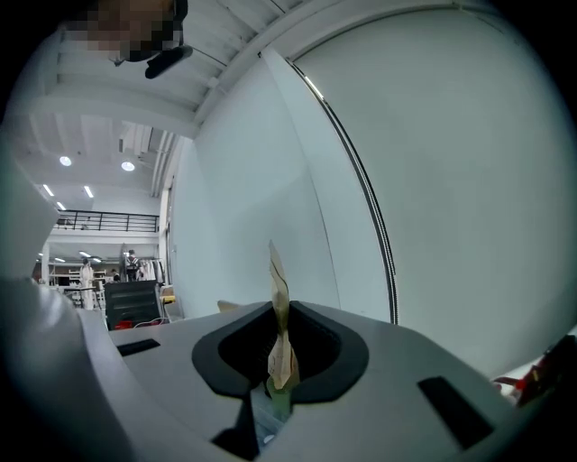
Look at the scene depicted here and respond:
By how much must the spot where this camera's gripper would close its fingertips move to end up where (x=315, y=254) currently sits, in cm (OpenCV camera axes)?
(7.3, 0.2, 20.3)

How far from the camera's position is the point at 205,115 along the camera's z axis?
1070mm

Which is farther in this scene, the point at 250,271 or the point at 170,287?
the point at 170,287

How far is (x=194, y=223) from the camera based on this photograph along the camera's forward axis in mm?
882

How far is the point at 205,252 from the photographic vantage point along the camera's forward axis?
72.9 cm

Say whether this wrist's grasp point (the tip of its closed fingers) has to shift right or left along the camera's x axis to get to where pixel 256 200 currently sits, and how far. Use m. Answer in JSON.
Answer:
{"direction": "left", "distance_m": 0.099}

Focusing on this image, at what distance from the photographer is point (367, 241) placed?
0.724 feet

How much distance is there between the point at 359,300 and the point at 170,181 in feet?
20.302

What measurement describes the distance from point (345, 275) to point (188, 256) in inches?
46.39

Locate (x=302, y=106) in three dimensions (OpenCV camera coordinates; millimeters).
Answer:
(45, -371, 321)

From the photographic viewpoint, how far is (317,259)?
30.6cm

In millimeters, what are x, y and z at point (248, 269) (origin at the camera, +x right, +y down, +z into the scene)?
(-138, 135, 463)

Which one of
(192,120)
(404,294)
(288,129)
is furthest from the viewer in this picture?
(192,120)

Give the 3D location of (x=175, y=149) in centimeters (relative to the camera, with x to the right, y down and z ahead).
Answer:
(-359.0, -262.9, 323.5)

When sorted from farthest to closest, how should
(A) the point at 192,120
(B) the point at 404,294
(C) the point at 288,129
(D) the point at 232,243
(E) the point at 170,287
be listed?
(E) the point at 170,287, (A) the point at 192,120, (D) the point at 232,243, (C) the point at 288,129, (B) the point at 404,294

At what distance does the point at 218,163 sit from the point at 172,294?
2.249 m

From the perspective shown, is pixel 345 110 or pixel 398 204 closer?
pixel 398 204

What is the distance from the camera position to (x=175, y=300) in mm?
1528

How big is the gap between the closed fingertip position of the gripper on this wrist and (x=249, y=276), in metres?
0.387

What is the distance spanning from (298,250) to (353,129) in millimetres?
497

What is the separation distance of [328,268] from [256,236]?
257 millimetres

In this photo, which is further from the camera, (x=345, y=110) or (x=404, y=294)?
(x=345, y=110)

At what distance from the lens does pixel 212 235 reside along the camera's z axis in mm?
666

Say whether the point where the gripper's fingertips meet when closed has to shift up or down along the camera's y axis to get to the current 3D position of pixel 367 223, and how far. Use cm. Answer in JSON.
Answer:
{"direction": "up", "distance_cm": 6.7}

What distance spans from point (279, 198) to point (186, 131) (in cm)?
164.7

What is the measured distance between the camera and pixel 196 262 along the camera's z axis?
82.5 centimetres

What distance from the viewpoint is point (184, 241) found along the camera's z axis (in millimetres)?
1069
